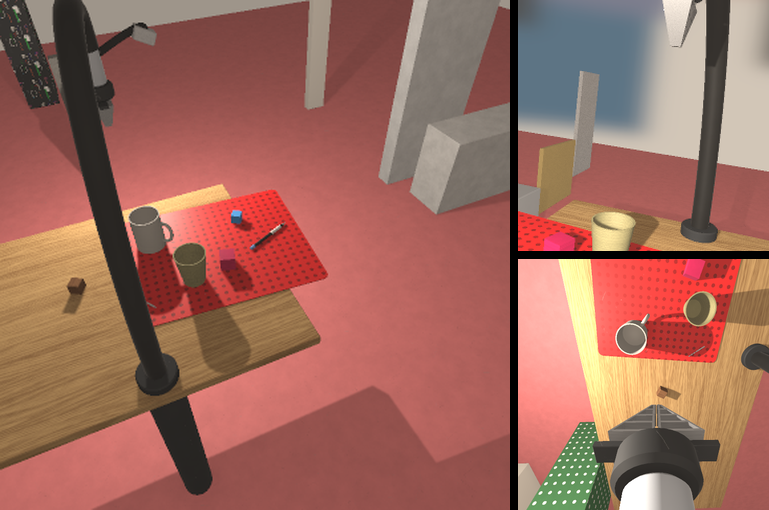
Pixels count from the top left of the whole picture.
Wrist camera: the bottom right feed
| greater camera distance (the cube at (661, 391), the cup at (700, 308)) | cube |
| excess range of the mug at (632, 336) relative to the block at (694, 269) (cm) | 12.0 |
| the block at (694, 269) ↔ pixel (650, 346) distance (cm) | 24.2 |
| closer to viewer pixel (551, 350) vs pixel (650, 346) | pixel (650, 346) |
| pixel (739, 364) distance from lens (cm) | 55.3 |
| real distance the cube at (661, 391) to the mug at (632, 336) (cm) | 21.7 |
| pixel (580, 435) depth estimate (cm) | 138.3 |
